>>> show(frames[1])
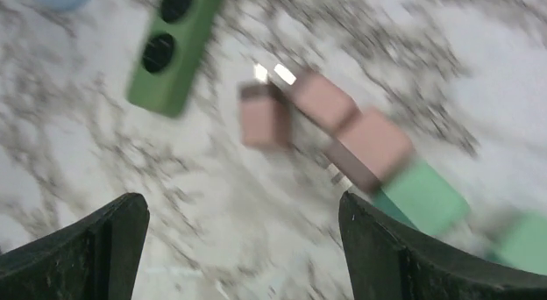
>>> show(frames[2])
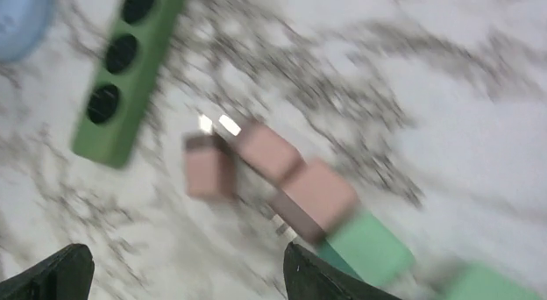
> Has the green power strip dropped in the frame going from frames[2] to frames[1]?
no
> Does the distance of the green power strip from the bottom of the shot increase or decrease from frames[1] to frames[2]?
decrease
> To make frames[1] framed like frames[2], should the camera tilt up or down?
up
